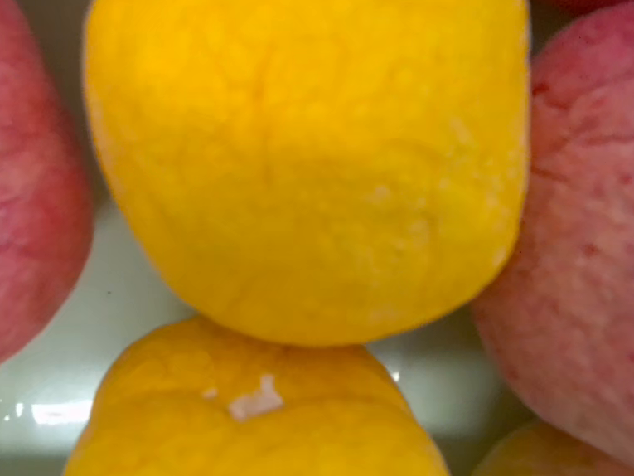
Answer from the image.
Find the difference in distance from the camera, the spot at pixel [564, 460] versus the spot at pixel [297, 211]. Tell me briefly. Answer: About 0.042 metres.
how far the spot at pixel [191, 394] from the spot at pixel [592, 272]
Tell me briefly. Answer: Approximately 0.053 metres.
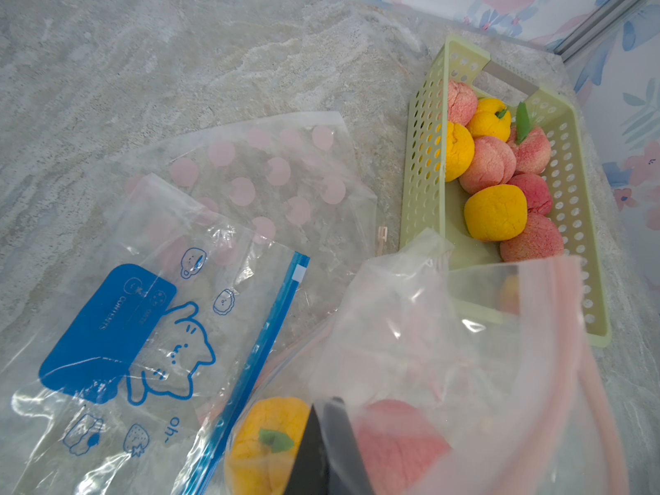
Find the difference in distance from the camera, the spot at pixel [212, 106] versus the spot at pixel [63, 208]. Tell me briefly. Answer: About 0.063 metres.
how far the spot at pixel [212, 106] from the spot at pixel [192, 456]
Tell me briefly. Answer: Approximately 0.292 metres.
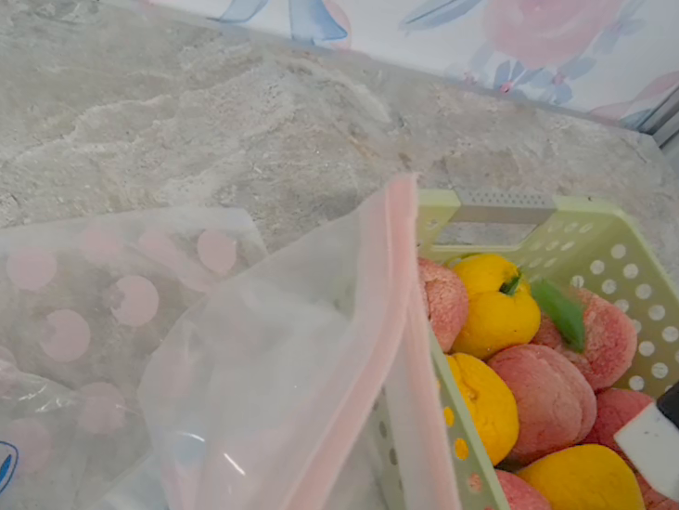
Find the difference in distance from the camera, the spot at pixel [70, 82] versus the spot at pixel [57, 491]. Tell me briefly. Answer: About 0.158 metres.
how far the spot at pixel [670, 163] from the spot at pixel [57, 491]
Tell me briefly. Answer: Approximately 0.783 metres.
